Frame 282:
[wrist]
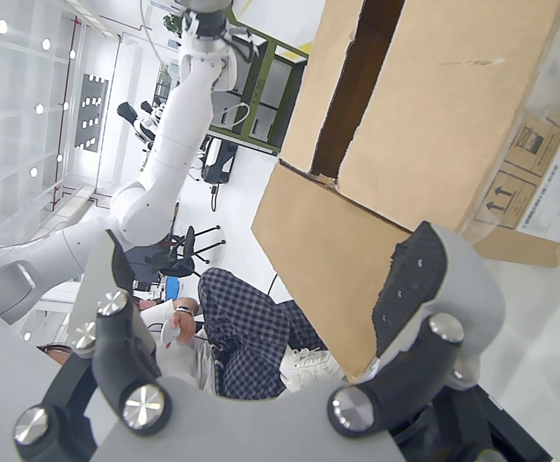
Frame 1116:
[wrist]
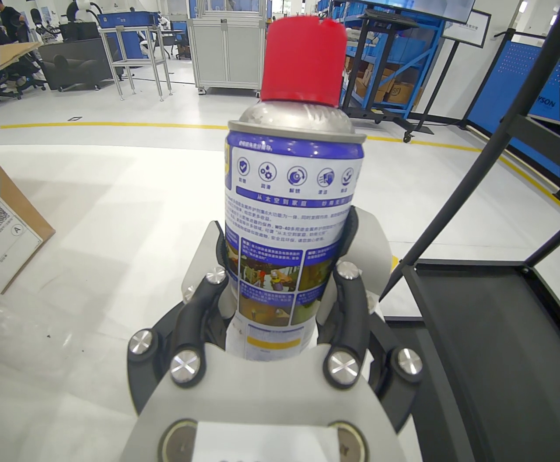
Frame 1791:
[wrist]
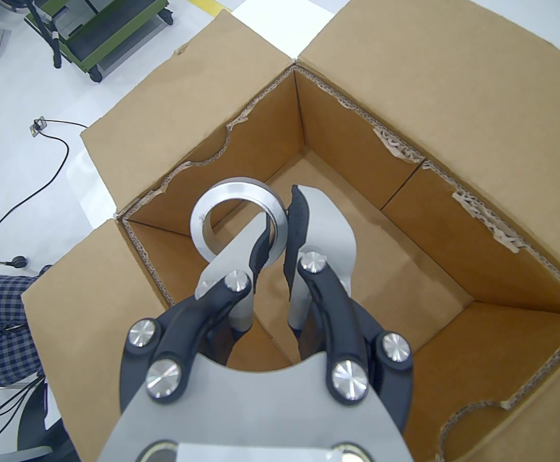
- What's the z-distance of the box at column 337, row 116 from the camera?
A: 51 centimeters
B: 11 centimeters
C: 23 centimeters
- C: 23 centimeters
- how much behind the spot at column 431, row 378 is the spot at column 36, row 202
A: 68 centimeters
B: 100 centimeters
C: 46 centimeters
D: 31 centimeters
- B: 100 centimeters
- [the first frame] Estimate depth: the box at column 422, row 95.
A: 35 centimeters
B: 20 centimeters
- B: 20 centimeters
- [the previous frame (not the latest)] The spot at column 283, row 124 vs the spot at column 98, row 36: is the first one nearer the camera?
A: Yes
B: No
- A: Yes
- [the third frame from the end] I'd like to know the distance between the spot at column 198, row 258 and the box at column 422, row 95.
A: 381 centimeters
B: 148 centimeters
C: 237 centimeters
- A: 381 centimeters
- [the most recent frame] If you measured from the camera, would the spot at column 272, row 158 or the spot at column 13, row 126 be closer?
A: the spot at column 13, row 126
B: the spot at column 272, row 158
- B: the spot at column 272, row 158
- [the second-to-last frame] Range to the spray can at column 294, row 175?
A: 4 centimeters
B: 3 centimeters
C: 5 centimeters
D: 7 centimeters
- D: 7 centimeters
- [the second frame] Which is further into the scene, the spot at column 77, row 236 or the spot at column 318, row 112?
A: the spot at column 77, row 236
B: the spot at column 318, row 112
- A: the spot at column 77, row 236
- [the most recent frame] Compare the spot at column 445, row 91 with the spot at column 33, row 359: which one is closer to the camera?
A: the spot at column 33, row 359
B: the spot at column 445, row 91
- B: the spot at column 445, row 91
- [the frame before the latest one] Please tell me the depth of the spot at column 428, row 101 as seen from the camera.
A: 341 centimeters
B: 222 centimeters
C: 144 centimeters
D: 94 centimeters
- B: 222 centimeters
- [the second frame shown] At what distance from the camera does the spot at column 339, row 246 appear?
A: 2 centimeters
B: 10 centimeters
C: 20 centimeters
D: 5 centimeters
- B: 10 centimeters
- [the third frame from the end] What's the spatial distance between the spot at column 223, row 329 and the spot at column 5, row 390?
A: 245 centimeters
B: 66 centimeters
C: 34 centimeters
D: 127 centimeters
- B: 66 centimeters
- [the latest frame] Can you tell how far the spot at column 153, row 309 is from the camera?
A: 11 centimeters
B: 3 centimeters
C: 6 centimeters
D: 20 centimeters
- D: 20 centimeters
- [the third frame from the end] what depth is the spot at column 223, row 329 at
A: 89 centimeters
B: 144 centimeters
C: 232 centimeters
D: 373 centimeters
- A: 89 centimeters
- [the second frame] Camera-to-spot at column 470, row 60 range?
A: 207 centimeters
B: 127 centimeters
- A: 207 centimeters
